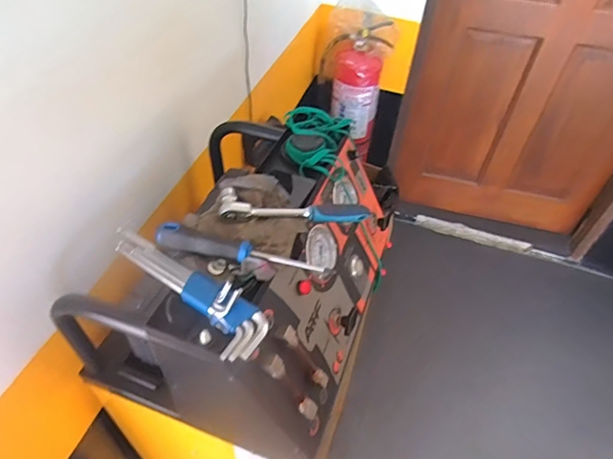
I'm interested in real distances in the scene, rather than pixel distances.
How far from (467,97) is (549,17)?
0.354 meters

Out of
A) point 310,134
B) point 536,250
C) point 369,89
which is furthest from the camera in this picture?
point 536,250

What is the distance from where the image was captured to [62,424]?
0.670m

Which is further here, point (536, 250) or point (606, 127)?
point (536, 250)

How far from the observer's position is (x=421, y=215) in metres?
1.848

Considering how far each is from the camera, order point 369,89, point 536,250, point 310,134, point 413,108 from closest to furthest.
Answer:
point 310,134, point 369,89, point 413,108, point 536,250

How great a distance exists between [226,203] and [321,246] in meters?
0.152

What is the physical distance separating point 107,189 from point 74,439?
1.292 ft

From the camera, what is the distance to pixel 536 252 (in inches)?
69.70

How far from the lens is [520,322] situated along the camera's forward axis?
6.038ft

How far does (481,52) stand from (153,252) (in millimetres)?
1314

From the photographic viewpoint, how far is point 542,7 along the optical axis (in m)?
1.222

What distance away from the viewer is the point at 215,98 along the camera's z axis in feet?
2.954

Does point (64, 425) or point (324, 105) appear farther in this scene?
point (324, 105)

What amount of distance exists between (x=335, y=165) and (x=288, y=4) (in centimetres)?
143.3

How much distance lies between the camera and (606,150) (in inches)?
58.99

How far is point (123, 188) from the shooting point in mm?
708

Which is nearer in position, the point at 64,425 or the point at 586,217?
the point at 64,425

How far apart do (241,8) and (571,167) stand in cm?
131.3

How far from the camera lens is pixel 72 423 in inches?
27.06

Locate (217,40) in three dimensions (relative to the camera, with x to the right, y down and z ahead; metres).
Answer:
(-0.169, -0.362, 0.853)

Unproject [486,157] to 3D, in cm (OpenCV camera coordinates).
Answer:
(67.9, -27.4, 168.6)

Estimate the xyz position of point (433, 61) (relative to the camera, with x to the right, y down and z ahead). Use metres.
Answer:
(0.422, -0.558, 1.480)
